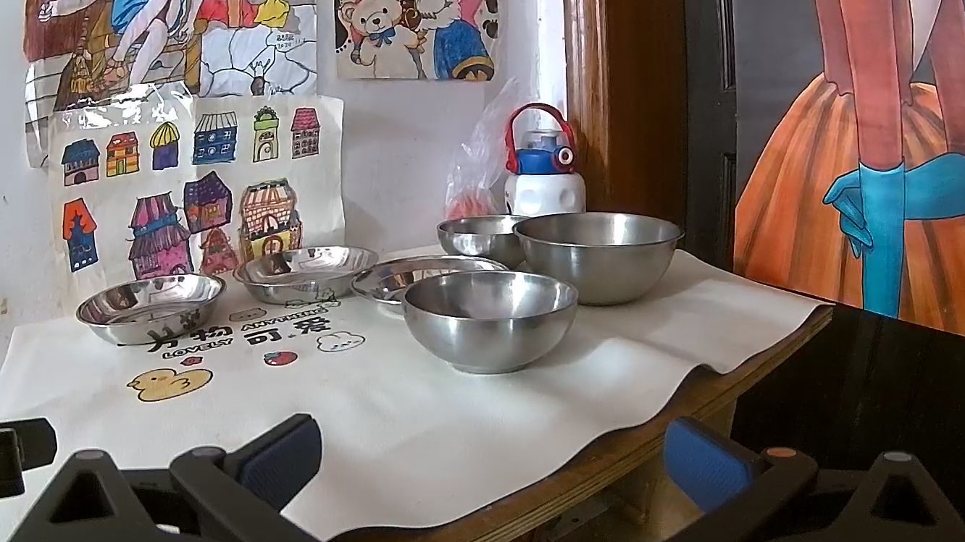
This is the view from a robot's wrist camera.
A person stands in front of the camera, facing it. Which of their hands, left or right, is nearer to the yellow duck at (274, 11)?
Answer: right
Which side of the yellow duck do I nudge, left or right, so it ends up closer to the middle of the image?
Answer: left
